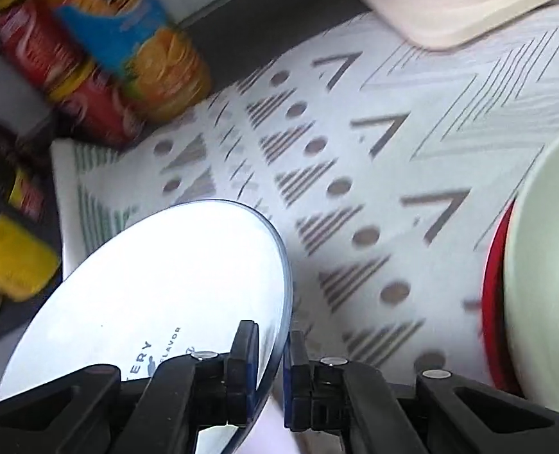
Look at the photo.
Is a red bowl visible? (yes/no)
Yes
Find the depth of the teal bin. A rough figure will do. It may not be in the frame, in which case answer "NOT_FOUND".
NOT_FOUND
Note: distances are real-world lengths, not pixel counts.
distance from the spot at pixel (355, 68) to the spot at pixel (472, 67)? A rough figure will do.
98 mm
